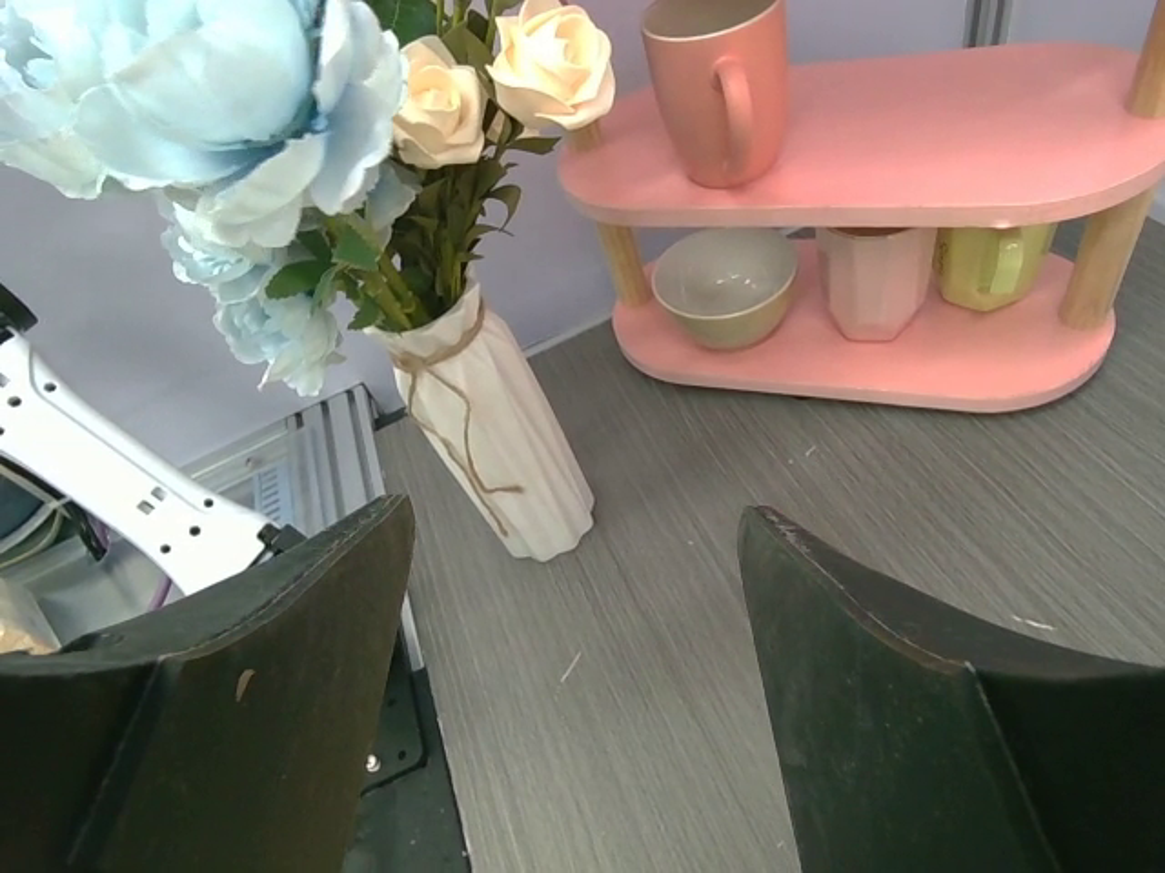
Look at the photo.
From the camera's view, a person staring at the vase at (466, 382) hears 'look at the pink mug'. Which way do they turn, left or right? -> right
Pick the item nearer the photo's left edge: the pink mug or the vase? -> the vase
